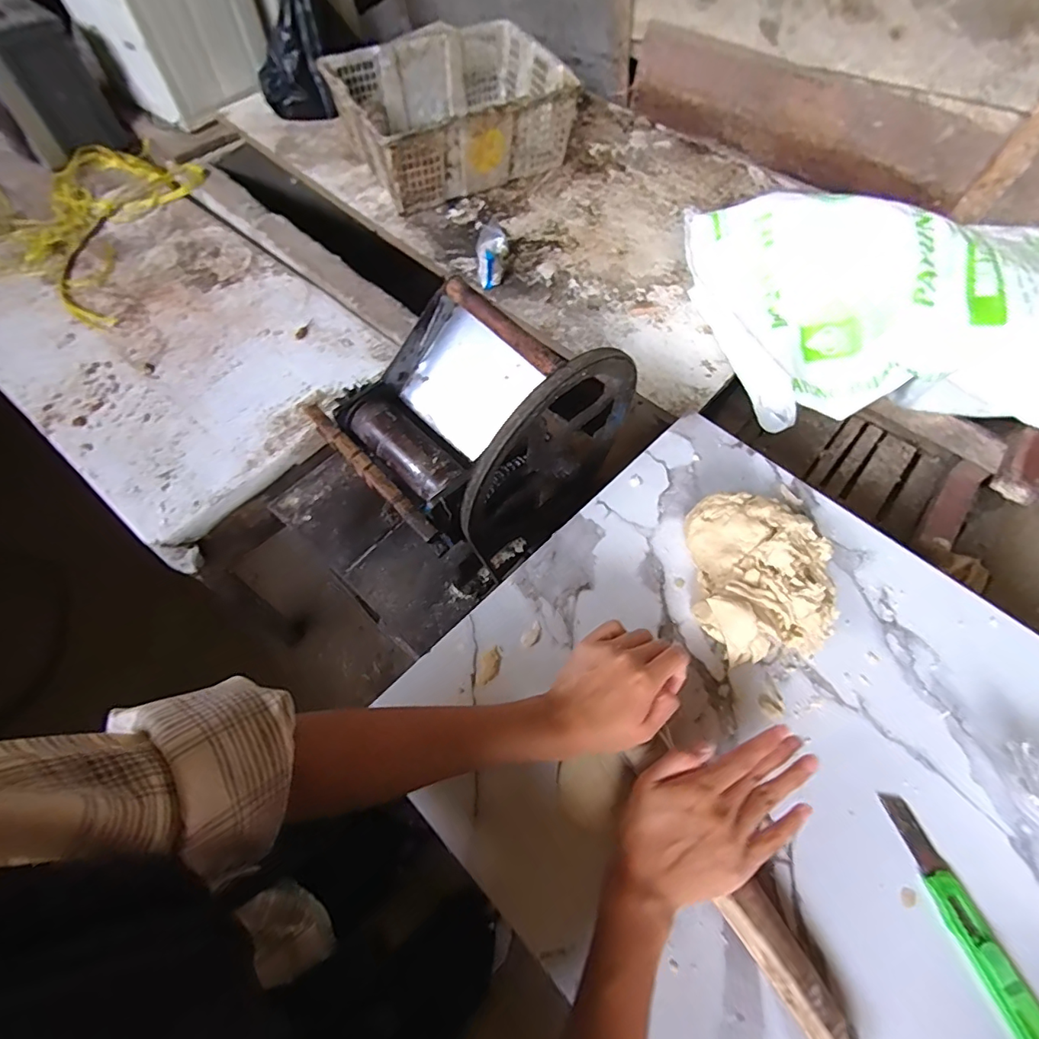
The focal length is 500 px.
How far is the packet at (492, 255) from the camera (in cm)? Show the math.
Endpoints: (492, 221), (492, 288)
Real size ≈ 13.6 cm
Apparent size = 288 - 221 = 67 px
Distance = focal length × real size / apparent size = 500 × 13.6 / 67 = 101.5 cm
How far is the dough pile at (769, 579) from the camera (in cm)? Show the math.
Endpoints: (741, 491), (740, 665)
Real size ≈ 16.1 cm
Apparent size = √((741 - 740)² + (665 - 491)²) = 174 px
Distance = focal length × real size / apparent size = 500 × 16.1 / 174 = 46.3 cm
